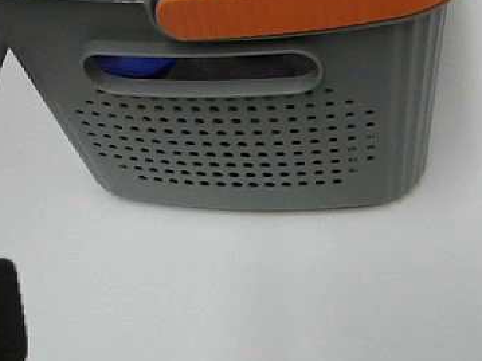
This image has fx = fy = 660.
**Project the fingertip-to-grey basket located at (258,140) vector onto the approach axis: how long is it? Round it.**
24 centimetres

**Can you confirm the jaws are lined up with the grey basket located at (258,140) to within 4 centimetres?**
no

